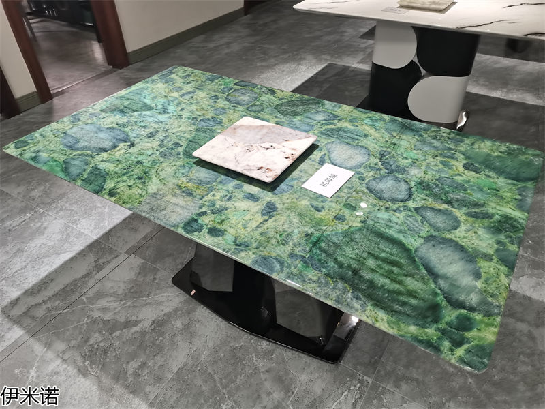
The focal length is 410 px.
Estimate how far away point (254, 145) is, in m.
1.357
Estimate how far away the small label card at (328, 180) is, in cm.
124.2
